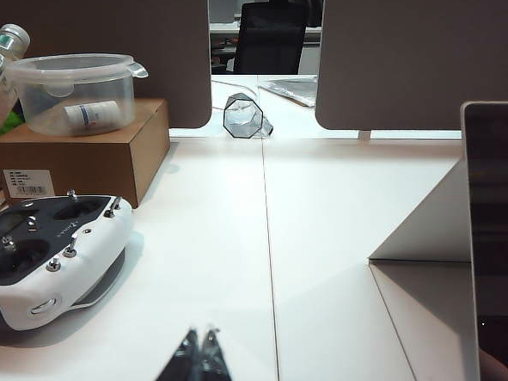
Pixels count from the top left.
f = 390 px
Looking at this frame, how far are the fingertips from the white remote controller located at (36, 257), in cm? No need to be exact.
roughly 28cm

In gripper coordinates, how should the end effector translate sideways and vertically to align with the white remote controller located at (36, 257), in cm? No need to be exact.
left: 16cm; down: 13cm

